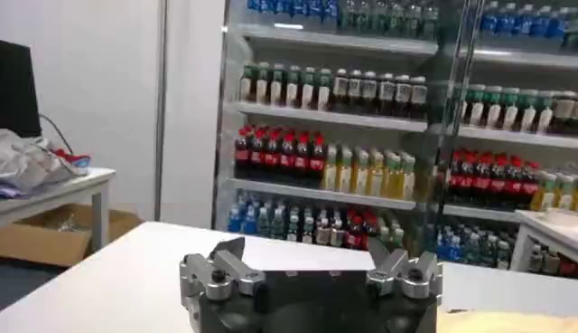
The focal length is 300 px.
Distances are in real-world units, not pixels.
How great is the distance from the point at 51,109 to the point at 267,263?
92.75 inches

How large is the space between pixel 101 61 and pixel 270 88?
1.407m

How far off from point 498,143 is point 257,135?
1.275 metres

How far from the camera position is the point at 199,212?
7.075 feet

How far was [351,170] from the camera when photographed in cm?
140.5

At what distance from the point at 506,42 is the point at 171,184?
2.102 meters

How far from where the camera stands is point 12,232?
1.687 m

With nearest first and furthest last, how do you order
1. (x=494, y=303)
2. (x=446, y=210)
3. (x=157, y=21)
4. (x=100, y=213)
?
(x=494, y=303) → (x=100, y=213) → (x=446, y=210) → (x=157, y=21)

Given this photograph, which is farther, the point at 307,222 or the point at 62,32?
the point at 62,32

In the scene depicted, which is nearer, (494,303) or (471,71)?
(494,303)

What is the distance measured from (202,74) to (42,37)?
3.721 ft

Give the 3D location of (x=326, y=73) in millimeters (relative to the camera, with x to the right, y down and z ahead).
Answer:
(168, -446, 1377)

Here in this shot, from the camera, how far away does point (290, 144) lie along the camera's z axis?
140.6 cm

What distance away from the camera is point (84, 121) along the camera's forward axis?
6.902 feet

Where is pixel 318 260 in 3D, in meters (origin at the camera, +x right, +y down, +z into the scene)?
(0.055, 0.176, 0.585)

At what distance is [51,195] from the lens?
0.829 metres

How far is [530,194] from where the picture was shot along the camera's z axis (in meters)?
1.337

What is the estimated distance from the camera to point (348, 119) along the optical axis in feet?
4.384

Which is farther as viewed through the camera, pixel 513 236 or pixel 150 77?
pixel 150 77

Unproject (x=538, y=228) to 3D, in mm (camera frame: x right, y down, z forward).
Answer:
(877, 204, 1042)

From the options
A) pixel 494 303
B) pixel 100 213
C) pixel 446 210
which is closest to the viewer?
pixel 494 303

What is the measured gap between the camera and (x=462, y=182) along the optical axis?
134.0 centimetres

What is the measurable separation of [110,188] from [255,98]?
1.454 meters
